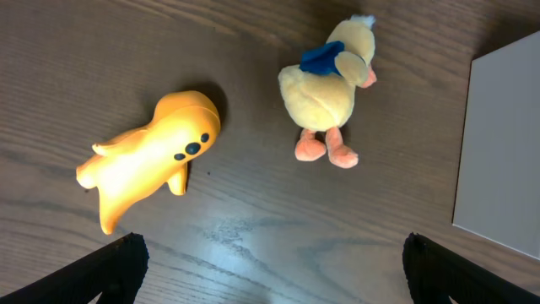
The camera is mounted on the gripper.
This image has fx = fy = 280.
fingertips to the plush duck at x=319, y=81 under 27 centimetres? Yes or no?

Yes.

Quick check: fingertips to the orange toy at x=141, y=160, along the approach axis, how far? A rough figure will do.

6 inches.

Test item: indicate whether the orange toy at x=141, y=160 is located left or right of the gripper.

Left.

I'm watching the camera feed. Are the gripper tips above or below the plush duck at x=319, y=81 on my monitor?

Below.

